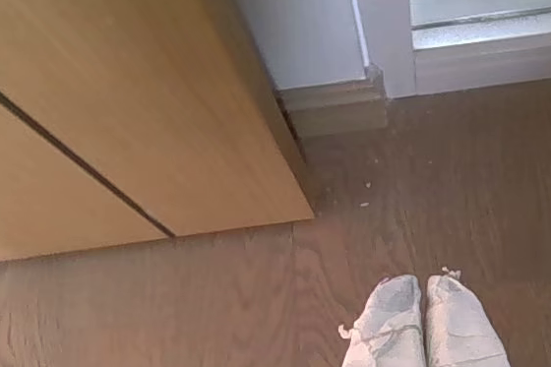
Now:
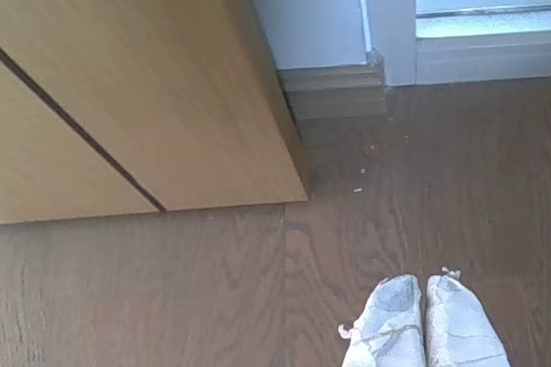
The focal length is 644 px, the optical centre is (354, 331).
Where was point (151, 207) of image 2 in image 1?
[160, 234]
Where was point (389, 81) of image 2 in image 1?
[389, 94]
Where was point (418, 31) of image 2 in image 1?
[415, 43]
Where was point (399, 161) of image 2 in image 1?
[404, 173]
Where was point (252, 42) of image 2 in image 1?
[248, 70]
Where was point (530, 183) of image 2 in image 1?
[537, 187]
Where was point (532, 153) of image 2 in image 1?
[538, 157]
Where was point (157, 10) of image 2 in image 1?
[152, 47]
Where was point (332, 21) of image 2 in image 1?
[328, 40]
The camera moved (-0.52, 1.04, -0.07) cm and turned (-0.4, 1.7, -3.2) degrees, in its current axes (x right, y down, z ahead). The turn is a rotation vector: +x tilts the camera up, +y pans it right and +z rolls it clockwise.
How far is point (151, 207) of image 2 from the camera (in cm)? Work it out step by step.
In image 1: (160, 234)
Lens distortion: small
Corrected for the turn = (160, 234) rotated by (0.4, -1.7, 3.2) degrees = (145, 217)
Disparity in y = 217 - 207 = 10 px
Pixels from centre = 217 - 331 = -114 px
Depth = (focal length * move down - pixels from centre * move ahead) / disparity = (644 * 1.04 - (-114) * (-0.07)) / 10 = (669.76 - 7.98) / 10 = 661.78 / 10 = 66.2 cm
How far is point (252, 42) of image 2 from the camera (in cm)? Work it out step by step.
In image 1: (248, 70)
Lens distortion: small
Corrected for the turn = (248, 70) rotated by (0.4, -1.7, 3.2) degrees = (243, 57)
Disparity in y = 57 - 42 = 15 px
Pixels from centre = 57 - 331 = -274 px
Depth = (focal length * move down - pixels from centre * move ahead) / disparity = (644 * 1.04 - (-274) * (-0.07)) / 15 = (669.76 - 19.18) / 15 = 650.58 / 15 = 43.4 cm
